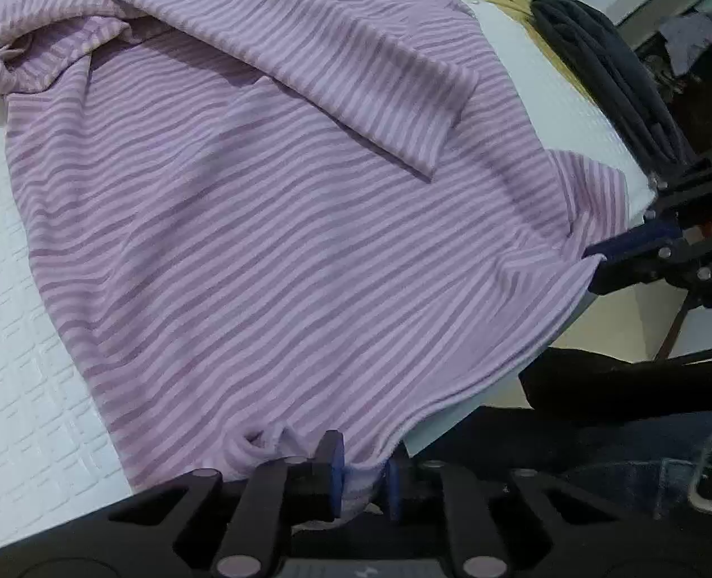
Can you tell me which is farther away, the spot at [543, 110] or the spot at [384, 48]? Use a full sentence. Of the spot at [543, 110] and the spot at [384, 48], the camera is farther from the spot at [543, 110].
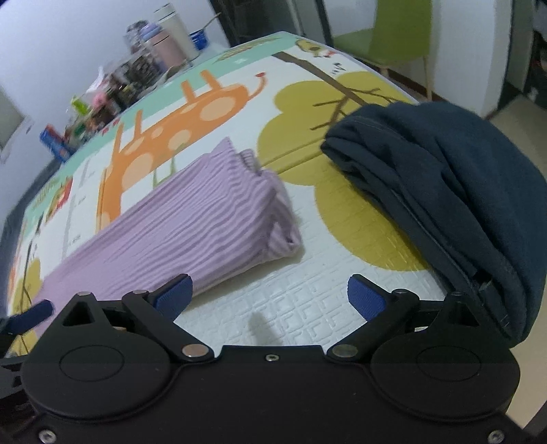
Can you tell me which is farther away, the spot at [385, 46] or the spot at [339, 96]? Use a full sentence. Of the spot at [385, 46] and the spot at [339, 96], the camera is farther from the spot at [385, 46].
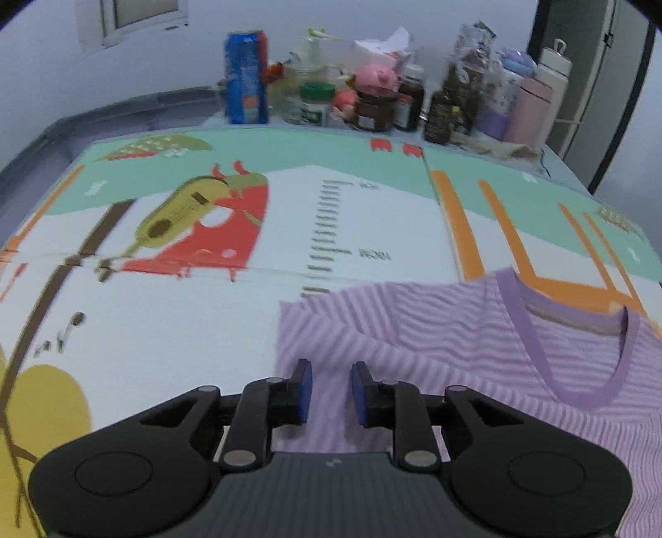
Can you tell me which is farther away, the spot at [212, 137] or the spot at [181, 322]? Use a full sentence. Of the spot at [212, 137] and the spot at [181, 322], the camera is farther from the spot at [212, 137].
